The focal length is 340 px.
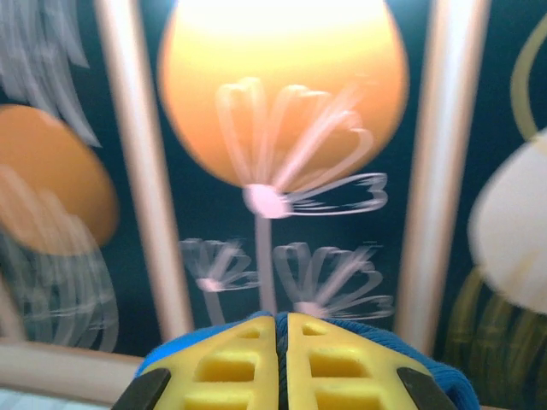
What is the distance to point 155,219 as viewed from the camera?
1.526 feet

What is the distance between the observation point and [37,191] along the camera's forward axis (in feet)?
1.610

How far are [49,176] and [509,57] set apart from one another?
57.3cm

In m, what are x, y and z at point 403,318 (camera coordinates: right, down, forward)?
(0.173, 0.145, 0.443)

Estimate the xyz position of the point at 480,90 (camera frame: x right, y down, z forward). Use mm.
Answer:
(204, -116, 328)

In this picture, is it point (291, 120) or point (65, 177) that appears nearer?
point (291, 120)

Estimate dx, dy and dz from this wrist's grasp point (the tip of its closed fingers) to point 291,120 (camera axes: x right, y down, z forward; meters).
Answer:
(0.019, -0.134, 0.284)

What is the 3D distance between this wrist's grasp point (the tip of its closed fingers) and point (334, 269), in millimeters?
356

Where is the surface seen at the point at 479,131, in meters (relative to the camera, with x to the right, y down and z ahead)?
(0.211, -0.079, 0.342)

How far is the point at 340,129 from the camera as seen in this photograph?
370 mm

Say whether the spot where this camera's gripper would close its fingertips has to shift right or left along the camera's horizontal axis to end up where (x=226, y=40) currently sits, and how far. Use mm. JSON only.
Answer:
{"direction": "left", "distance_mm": 53}

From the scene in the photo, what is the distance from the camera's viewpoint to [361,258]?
42.4 cm

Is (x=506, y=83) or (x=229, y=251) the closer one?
(x=506, y=83)

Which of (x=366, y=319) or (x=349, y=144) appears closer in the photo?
(x=349, y=144)

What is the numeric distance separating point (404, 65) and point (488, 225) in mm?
200

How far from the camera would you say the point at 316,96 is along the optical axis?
14.25 inches

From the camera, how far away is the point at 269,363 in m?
0.066

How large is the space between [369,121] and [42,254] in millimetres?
533

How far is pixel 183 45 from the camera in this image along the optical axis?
371mm

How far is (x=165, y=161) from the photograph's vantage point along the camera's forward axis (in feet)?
1.410

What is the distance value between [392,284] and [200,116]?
31.5 cm

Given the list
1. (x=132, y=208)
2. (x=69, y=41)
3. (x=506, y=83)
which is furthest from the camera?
(x=132, y=208)

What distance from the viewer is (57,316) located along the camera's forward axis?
0.584 metres

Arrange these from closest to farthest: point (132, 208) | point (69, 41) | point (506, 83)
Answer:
point (506, 83), point (69, 41), point (132, 208)

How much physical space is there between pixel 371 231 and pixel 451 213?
9.1cm

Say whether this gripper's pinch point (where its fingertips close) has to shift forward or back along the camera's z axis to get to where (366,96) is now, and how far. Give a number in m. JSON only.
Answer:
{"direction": "forward", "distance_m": 0.259}

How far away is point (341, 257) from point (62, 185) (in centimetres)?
40.1
